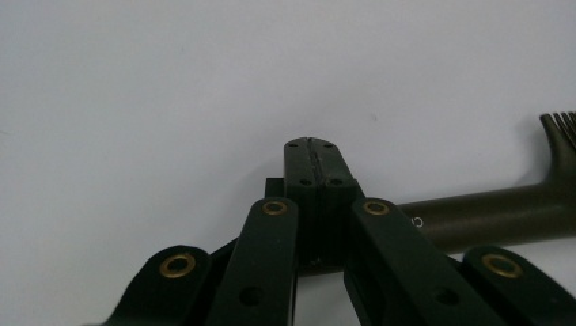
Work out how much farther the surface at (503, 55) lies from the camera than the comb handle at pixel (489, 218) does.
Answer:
About 0.043 m
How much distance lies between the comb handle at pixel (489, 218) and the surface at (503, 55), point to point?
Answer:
About 0.086 m
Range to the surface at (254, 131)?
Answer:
About 0.132 m
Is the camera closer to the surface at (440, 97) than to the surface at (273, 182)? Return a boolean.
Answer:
False
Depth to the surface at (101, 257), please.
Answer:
About 0.118 m
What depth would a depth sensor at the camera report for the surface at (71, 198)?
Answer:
About 0.130 m
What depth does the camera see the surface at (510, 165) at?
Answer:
About 0.113 m
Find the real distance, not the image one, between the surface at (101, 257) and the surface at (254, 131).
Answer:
About 0.081 m
